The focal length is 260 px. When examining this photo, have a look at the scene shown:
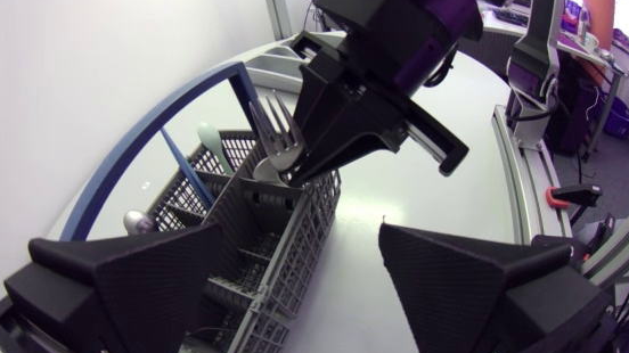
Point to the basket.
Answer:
(287, 262)

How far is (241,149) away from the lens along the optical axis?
29.8 cm

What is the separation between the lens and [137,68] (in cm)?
58.9

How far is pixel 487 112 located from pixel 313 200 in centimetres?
42.7

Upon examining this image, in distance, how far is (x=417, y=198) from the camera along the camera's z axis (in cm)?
32.4

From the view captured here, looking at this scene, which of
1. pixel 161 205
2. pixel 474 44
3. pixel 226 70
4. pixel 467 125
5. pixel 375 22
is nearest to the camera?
pixel 375 22

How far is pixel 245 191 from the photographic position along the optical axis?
9.82 inches

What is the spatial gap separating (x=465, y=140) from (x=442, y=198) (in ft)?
0.456

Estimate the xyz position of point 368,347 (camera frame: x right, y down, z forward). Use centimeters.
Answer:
(5.6, 17.0, 21.2)

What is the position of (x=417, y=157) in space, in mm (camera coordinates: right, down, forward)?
(159, -27, 374)

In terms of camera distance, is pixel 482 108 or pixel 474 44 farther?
pixel 474 44

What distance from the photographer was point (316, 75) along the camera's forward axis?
0.166 m

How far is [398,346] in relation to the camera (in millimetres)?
207

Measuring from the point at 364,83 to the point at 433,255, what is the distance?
11.6cm

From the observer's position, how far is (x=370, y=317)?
23.4 centimetres

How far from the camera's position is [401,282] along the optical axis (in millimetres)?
86

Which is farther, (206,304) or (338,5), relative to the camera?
(206,304)

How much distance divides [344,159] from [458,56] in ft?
2.247
